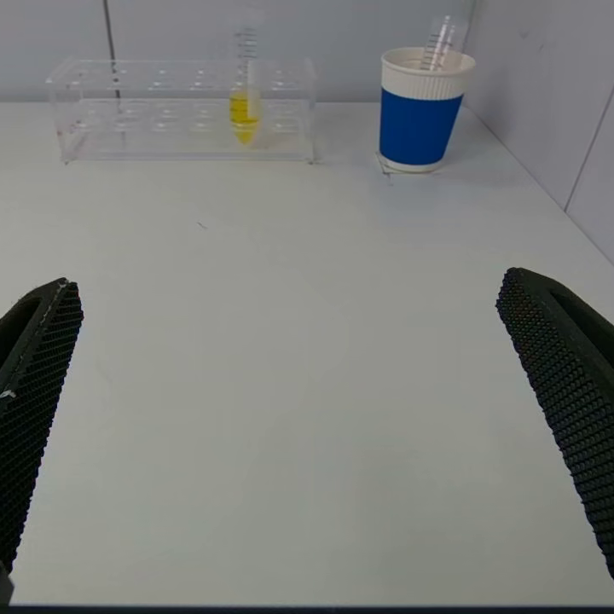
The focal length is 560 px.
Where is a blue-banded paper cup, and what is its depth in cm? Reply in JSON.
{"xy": [423, 92], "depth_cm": 45.0}
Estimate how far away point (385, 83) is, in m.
0.469
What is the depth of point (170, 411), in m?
0.283
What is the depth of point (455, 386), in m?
0.297
